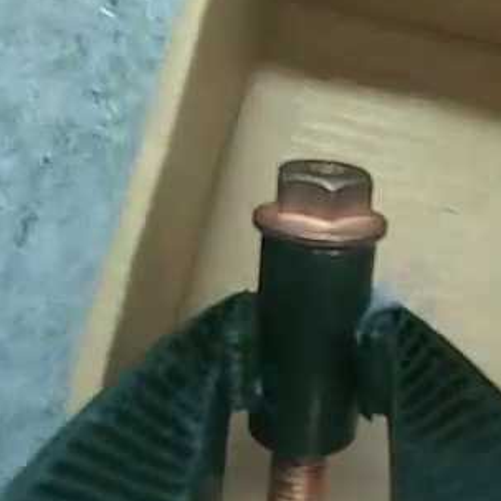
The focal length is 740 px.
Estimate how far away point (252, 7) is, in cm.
15.1
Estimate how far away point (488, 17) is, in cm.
15.9
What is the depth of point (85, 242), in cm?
16.1
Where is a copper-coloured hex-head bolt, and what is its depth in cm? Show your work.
Pixel: (321, 209)
Opposite edges: (319, 161), (319, 245)
Apparent size = 245 - 161 = 84 px
Actual size ~ 1.3 cm
Distance from the camera = focal length * actual size / apparent size = 740 * 1.3 / 84 = 11.5 cm
